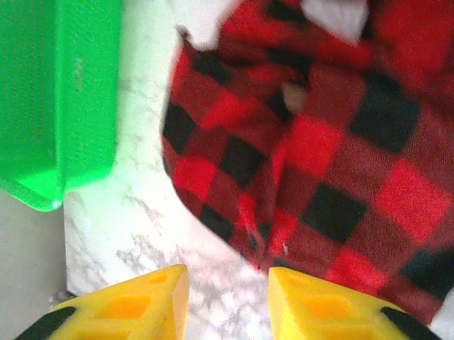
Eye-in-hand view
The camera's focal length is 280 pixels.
If I wanted my jaws lined up with the red-and-black plaid shirt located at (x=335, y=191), how far would I slide sideways in metres? 0.080 m right
gripper pushed 0.049 m where it points... still short of the red-and-black plaid shirt? Yep
